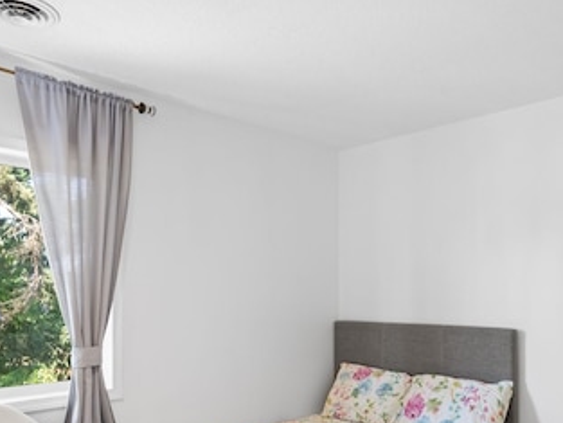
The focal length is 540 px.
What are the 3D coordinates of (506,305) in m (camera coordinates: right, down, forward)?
(1.40, 0.58, 3.18)

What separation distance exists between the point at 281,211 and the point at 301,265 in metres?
0.43

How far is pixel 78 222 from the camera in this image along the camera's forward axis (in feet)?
9.30

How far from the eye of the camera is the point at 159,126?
10.9ft

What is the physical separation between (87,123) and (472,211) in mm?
2338

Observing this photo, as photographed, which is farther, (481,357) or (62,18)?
(481,357)

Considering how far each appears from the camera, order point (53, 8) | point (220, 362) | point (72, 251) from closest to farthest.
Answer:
1. point (53, 8)
2. point (72, 251)
3. point (220, 362)

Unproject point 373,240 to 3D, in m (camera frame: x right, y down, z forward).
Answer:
(0.70, 0.23, 4.02)

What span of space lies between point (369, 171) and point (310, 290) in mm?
1013

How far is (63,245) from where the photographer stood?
278 cm

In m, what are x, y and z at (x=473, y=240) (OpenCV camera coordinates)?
(1.26, 0.19, 3.40)

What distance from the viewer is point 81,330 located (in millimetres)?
2752

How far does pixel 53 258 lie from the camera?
2760 mm

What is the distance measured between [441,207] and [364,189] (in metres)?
0.71

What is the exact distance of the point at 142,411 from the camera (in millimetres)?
2997

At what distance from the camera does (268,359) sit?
367cm

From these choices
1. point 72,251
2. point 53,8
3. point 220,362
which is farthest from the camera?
point 220,362

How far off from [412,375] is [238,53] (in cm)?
231

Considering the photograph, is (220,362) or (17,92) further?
(220,362)

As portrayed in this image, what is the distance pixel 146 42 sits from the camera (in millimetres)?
2577

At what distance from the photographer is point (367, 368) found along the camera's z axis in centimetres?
372

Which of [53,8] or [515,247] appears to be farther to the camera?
[515,247]

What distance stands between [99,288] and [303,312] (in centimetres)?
160
